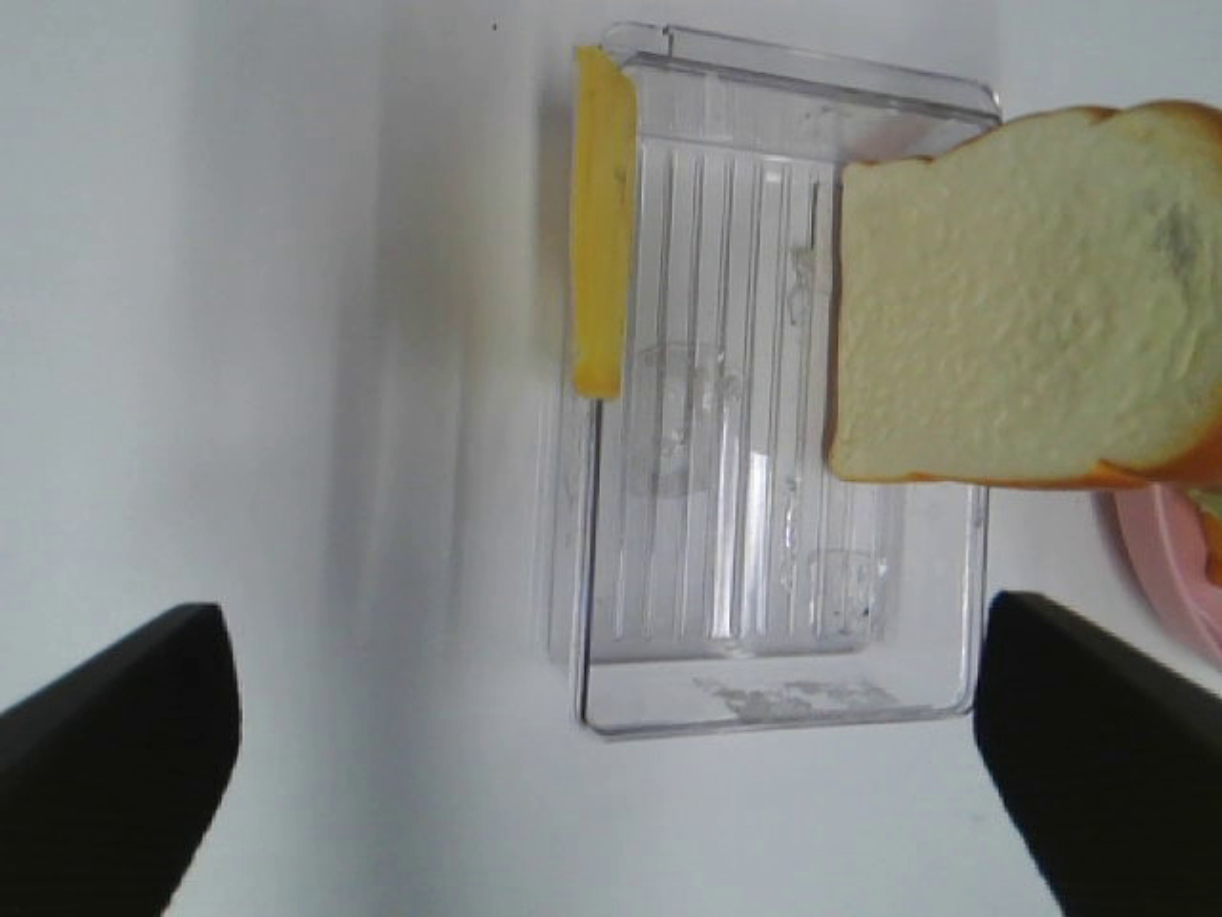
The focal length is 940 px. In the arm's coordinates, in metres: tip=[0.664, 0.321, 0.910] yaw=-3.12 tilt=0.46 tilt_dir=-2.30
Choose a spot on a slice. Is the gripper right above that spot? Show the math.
Slice: pixel (1028, 339)
Going straight down, the gripper lands at: (409, 497)
Gap right in the image ≈ 0.156 m
Gap up in the image ≈ 0.052 m
Image right, in the arm's axes = (cos(yaw), sin(yaw)) = (cos(-3.12), sin(-3.12)) = (-1.000, -0.022)
Image up, in the arm's axes = (-sin(yaw), cos(yaw)) = (0.022, -1.000)
Move = gap right · image right + gap up · image up = 0.156 · (-1.000, -0.022) + 0.052 · (0.022, -1.000) = (-0.155, -0.055) m
New position = tip + move = (0.664, 0.321) + (-0.155, -0.055) = (0.509, 0.266) m
Distance to move = √((-0.155)² + (-0.055)²) = 0.164 m
Lined up (within 0.02 m)? 0.164 ≥ 0.02, so no
